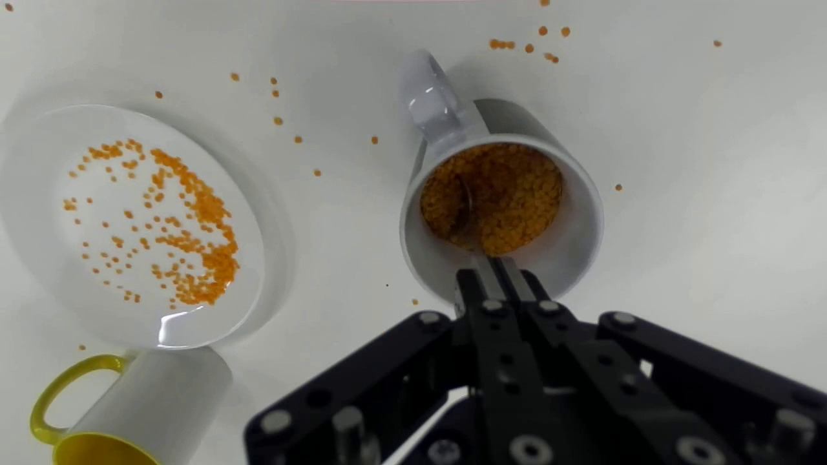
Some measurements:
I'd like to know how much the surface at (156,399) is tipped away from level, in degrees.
86
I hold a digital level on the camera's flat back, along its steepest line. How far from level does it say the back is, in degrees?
27
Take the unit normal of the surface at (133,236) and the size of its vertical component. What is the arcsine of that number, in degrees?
90
